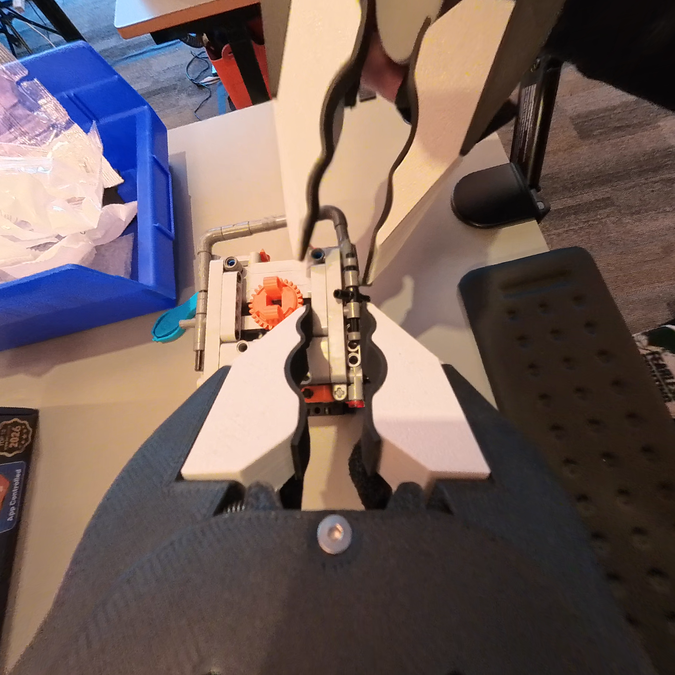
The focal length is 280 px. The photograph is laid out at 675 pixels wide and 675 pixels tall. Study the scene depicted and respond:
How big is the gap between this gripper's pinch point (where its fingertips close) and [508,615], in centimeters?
12.6

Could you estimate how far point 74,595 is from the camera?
46 mm

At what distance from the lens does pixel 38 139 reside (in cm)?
25.3

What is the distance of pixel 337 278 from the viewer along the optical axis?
0.485 ft

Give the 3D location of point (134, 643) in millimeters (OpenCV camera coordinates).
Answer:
(-27, 41, 38)

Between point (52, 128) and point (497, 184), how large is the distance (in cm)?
40.5

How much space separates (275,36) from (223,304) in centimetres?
10.9

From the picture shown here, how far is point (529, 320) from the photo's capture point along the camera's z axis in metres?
0.21

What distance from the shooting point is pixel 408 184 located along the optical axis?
0.11 meters

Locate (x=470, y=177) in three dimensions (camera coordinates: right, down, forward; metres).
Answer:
(0.124, -0.149, 0.264)

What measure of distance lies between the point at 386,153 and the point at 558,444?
0.30 metres

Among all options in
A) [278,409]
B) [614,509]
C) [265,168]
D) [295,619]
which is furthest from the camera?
[265,168]

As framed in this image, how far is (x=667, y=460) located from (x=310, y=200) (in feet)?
0.87

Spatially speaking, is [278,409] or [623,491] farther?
[623,491]

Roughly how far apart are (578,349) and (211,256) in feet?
0.83

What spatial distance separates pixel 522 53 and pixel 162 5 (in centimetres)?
151.7

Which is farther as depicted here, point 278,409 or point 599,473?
point 599,473

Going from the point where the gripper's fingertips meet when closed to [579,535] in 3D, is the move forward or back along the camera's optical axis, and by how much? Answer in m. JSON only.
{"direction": "back", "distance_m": 0.099}

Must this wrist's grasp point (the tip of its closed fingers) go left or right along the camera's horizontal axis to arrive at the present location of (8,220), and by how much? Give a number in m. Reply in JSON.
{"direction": "left", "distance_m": 0.226}

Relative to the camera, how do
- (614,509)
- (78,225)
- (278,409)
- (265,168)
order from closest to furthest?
(278,409), (614,509), (78,225), (265,168)

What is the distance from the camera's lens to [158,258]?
23.8 cm

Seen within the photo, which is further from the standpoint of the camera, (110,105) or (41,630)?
(110,105)

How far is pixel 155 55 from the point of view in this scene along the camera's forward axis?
195.5cm

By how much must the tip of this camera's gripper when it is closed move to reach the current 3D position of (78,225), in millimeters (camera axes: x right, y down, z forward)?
(-187, -65, 53)

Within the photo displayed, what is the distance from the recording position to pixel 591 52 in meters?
0.17

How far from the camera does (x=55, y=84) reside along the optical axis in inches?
9.80

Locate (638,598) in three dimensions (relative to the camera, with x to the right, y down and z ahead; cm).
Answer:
(17.6, 15.2, 16.5)
